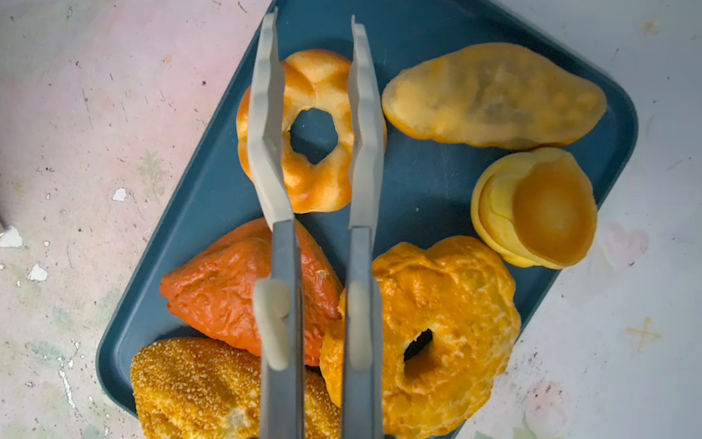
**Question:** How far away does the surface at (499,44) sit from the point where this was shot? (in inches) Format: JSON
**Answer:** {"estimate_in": 9.3}

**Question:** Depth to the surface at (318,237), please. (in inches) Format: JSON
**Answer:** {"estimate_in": 10.6}

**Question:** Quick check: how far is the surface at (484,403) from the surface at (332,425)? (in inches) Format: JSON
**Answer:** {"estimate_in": 4.3}

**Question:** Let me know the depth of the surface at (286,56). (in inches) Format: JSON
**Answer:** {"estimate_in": 10.6}

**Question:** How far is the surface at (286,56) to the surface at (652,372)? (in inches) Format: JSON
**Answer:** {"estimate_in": 13.9}

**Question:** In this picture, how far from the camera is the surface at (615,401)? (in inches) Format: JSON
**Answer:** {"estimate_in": 11.3}

